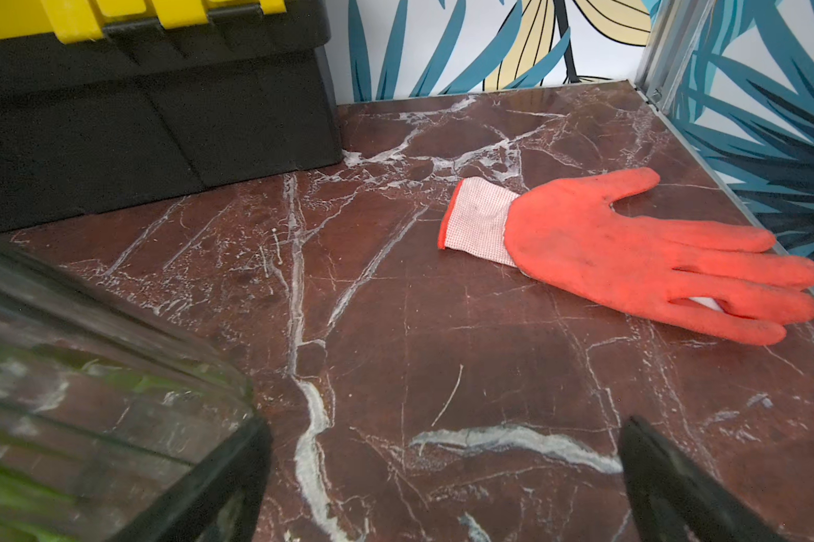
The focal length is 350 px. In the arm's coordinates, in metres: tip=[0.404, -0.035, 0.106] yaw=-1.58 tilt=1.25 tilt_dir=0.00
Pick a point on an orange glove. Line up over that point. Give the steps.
Orange glove: pixel (644, 262)
Spot straight below the gripper: (451, 506)
Offset right in the image ≈ 0.127 m
Offset up in the image ≈ 0.118 m
Image right, in the arm's axes = (cos(yaw), sin(yaw)) = (cos(-1.58), sin(-1.58)) = (-0.009, -1.000)
Image up, in the arm's axes = (-sin(yaw), cos(yaw)) = (1.000, -0.009)
Move = offset right · image right + offset up · image up = 0.127 · (-0.009, -1.000) + 0.118 · (1.000, -0.009) = (0.117, -0.128) m
Target = tip + move = (0.404, -0.035) + (0.117, -0.128) = (0.521, -0.163) m
Distance to move = √(0.117² + (-0.128)²) = 0.173 m
Already lined up (within 0.02 m)? 0.173 ≥ 0.02, so no
